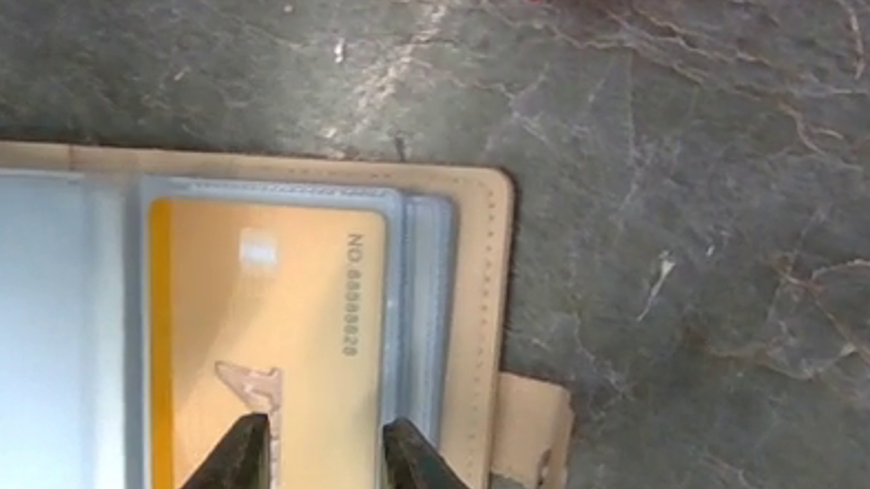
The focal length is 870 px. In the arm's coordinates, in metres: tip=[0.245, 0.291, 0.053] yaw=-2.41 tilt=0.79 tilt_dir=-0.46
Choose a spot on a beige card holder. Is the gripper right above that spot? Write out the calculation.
Beige card holder: pixel (499, 410)
Where the gripper would land: (381, 393)
Gap right in the picture ~ 0.023 m
Gap up in the picture ~ -0.003 m
Picture right, in the arm's axes = (cos(yaw), sin(yaw)) = (cos(-2.41), sin(-2.41)) = (-0.744, -0.668)
Picture up, in the arm's axes = (-sin(yaw), cos(yaw)) = (0.668, -0.744)
Move = gap right * picture right + gap up * picture up = 0.023 * (-0.744, -0.668) + (-0.003) * (0.668, -0.744) = (-0.019, -0.013) m
Target = tip + move = (0.245, 0.291) + (-0.019, -0.013) = (0.226, 0.278) m
Distance to move = sqrt((-0.019)**2 + (-0.013)**2) = 0.023 m
Lined up (within 0.02 m)? 0.023 >= 0.02, so no
